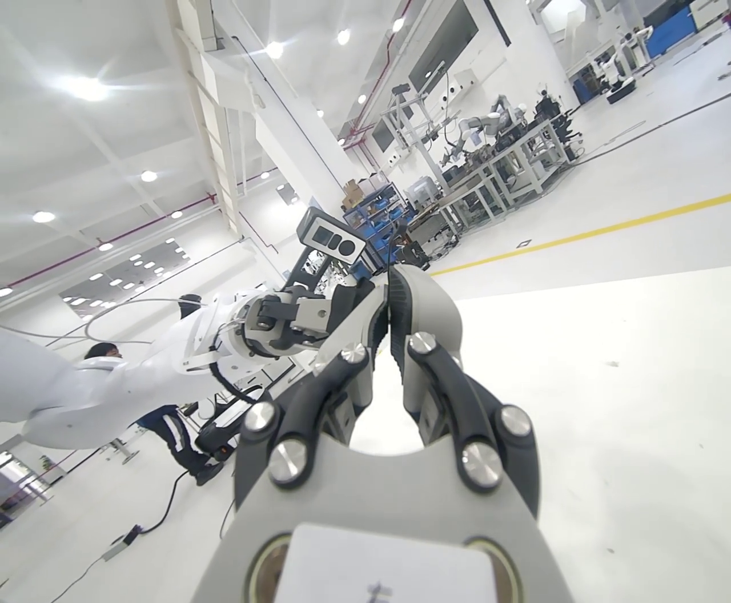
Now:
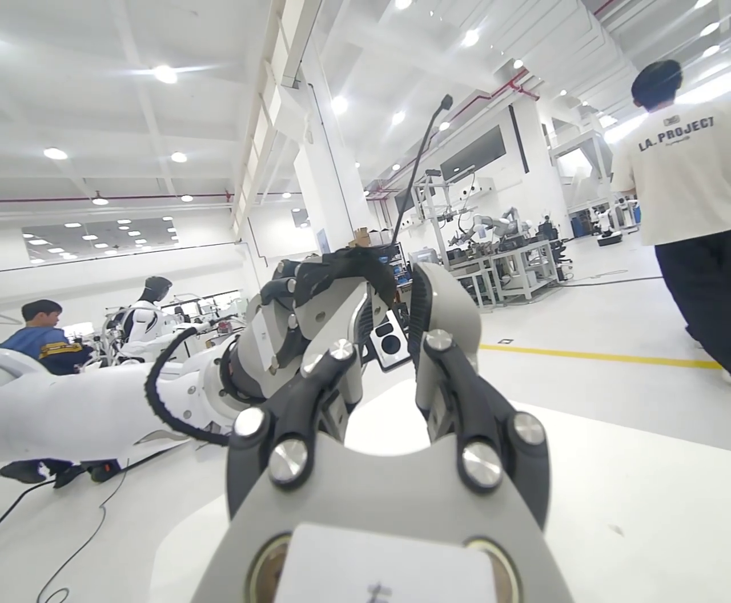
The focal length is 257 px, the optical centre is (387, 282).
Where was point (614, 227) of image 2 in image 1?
[625, 74]
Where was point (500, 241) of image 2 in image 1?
[496, 140]
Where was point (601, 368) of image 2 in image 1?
[627, 236]
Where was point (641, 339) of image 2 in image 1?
[669, 192]
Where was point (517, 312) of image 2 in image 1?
[530, 210]
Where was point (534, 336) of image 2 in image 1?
[553, 228]
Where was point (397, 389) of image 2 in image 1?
hidden
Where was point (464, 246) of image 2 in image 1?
[460, 162]
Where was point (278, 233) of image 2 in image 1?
[274, 217]
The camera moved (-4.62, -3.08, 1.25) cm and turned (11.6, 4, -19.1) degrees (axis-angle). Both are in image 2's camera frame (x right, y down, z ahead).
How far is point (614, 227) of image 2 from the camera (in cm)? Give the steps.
Match in image 1: (625, 74)
Lens distortion: small
With the camera's turn undone = (625, 74) rotated by (-11.6, -4, 19.1) degrees = (611, 226)
Disparity in x = 611 − 614 = -3 px, too small to triangulate
Depth by eye ≈ 543.0 cm
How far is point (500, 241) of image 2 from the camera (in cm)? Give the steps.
Match in image 1: (496, 140)
Lens distortion: small
With the camera's turn undone = (496, 140) rotated by (-11.6, -4, 19.1) degrees = (497, 239)
Disparity in x = 497 − 500 = -3 px, too small to triangulate
Depth by eye ≈ 388.6 cm
